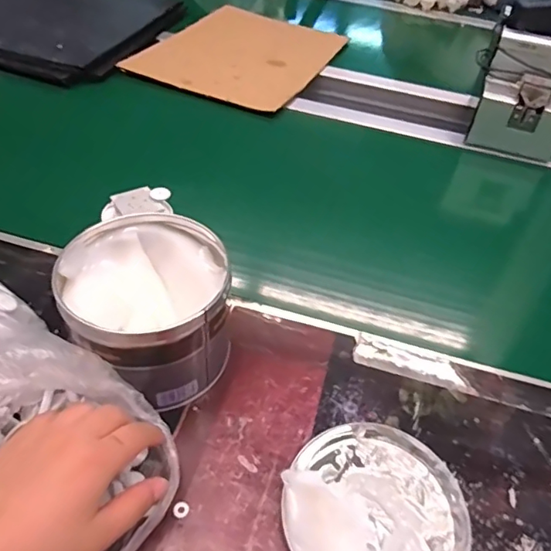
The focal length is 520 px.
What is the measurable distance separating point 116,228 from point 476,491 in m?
0.350

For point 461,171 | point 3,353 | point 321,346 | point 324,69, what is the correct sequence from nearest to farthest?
point 3,353, point 321,346, point 461,171, point 324,69

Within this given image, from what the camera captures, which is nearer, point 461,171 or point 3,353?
point 3,353

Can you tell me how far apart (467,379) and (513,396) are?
40 millimetres

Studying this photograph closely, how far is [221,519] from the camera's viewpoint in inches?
14.43

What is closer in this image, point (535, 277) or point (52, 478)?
point (52, 478)

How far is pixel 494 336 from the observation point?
3.313 feet

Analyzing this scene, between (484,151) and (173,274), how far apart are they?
546 millimetres

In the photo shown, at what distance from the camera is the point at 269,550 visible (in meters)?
0.354

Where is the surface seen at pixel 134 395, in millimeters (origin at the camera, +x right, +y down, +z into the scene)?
(-98, 83, 363)

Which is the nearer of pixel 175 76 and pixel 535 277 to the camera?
pixel 175 76

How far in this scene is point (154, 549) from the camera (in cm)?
35.3

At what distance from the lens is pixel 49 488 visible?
0.287 m

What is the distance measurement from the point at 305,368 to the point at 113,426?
18.2 cm

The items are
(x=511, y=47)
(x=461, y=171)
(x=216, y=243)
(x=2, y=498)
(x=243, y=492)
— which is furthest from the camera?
(x=461, y=171)

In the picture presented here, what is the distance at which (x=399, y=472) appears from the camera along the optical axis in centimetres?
39.8

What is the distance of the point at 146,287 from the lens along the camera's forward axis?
43.8 centimetres

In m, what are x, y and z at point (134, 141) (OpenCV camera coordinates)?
(-0.231, -0.219, 0.852)

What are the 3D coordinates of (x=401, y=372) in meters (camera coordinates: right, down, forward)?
(0.112, 0.086, 0.463)

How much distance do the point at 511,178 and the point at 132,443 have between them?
0.686 m

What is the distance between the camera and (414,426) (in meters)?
0.427

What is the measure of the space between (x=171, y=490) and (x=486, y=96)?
64.4 cm

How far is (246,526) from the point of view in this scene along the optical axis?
1.194 ft
